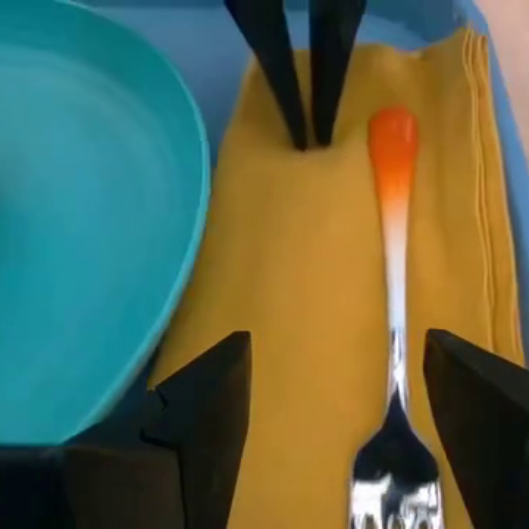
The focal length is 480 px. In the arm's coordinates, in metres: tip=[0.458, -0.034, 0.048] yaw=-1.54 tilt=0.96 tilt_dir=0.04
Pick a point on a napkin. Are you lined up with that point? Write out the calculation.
Napkin: at (290, 279)
Spot straight below the gripper: (328, 407)
Gap right in the picture ≈ -0.012 m
Gap up in the picture ≈ 0.045 m
Picture right, in the arm's axes = (cos(yaw), sin(yaw)) = (cos(-1.54), sin(-1.54)) = (0.031, -1.000)
Picture up, in the arm's axes = (-sin(yaw), cos(yaw)) = (1.000, 0.031)
Move = gap right × picture right + gap up × picture up = -0.012 × (0.031, -1.000) + 0.045 × (1.000, 0.031) = (0.045, 0.013) m
New position = tip + move = (0.458, -0.034) + (0.045, 0.013) = (0.503, -0.021) m
Length of the move = √(0.045² + 0.013²) = 0.047 m
Lined up (within 0.02 m)? 0.047 ≥ 0.02, so no
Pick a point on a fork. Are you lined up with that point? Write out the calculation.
Fork: at (394, 487)
Spot straight below the gripper: (328, 407)
Gap right in the picture ≈ 0.016 m
Gap up in the picture ≈ -0.024 m
Picture right, in the arm's axes = (cos(yaw), sin(yaw)) = (cos(-1.54), sin(-1.54)) = (0.031, -1.000)
Picture up, in the arm's axes = (-sin(yaw), cos(yaw)) = (1.000, 0.031)
Move = gap right × picture right + gap up × picture up = 0.016 × (0.031, -1.000) + (-0.024) × (1.000, 0.031) = (-0.024, -0.017) m
New position = tip + move = (0.458, -0.034) + (-0.024, -0.017) = (0.434, -0.051) m
Length of the move = √((-0.024)² + (-0.017)²) = 0.029 m
Lined up (within 0.02 m)? 0.029 ≥ 0.02, so no
